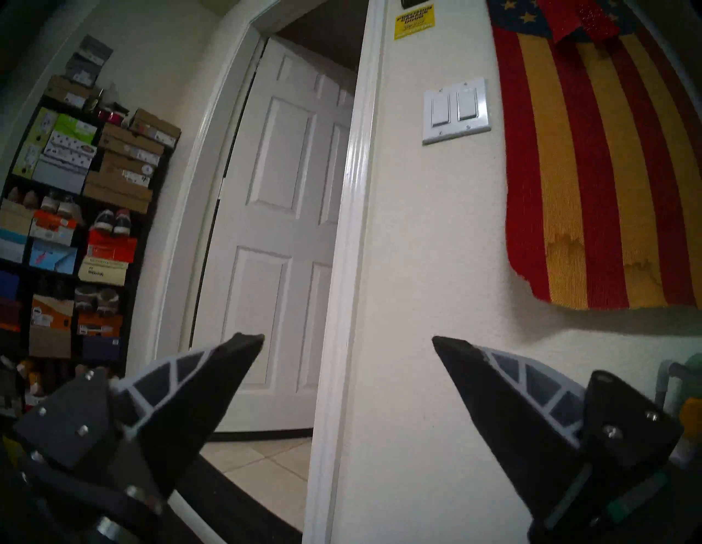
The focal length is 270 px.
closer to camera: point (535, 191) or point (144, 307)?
point (535, 191)
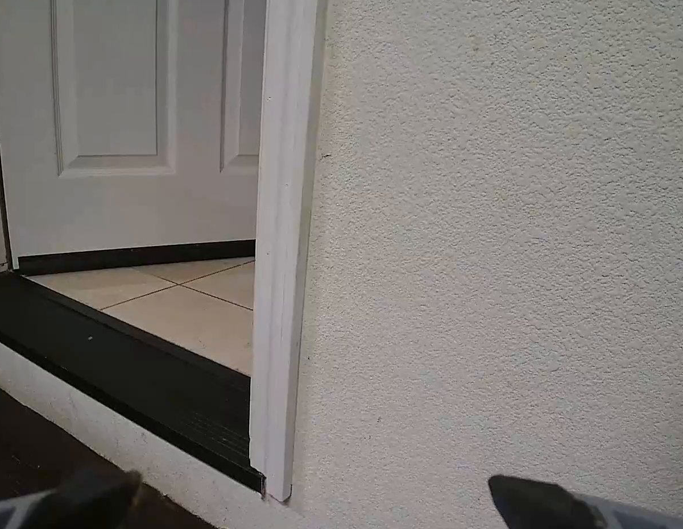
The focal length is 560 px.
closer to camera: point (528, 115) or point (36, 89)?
point (528, 115)
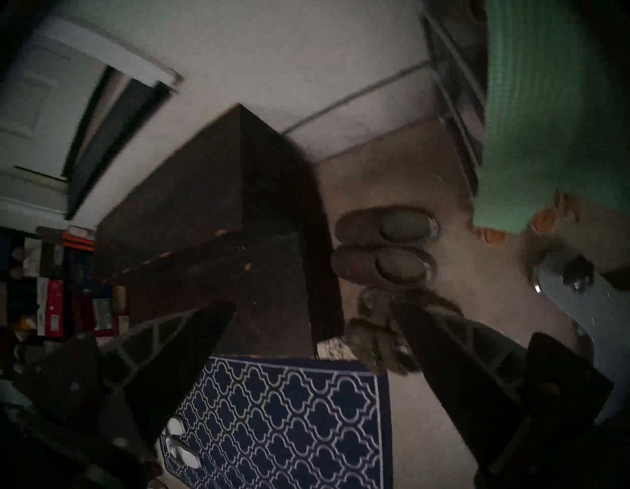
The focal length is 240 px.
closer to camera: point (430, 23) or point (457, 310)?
point (430, 23)
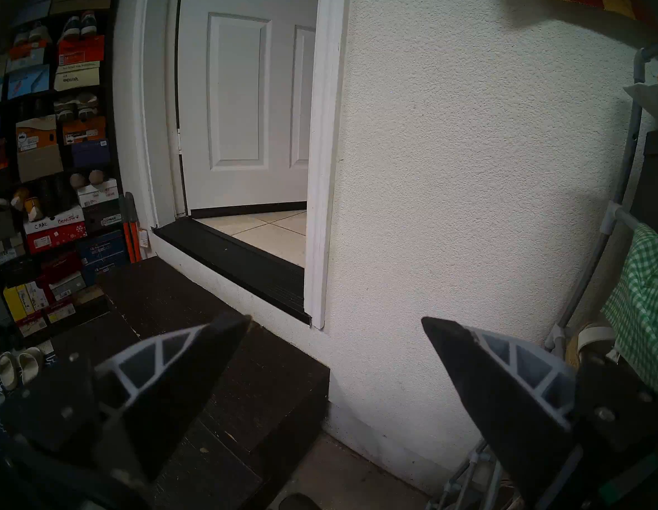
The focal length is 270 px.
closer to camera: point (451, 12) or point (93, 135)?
point (451, 12)
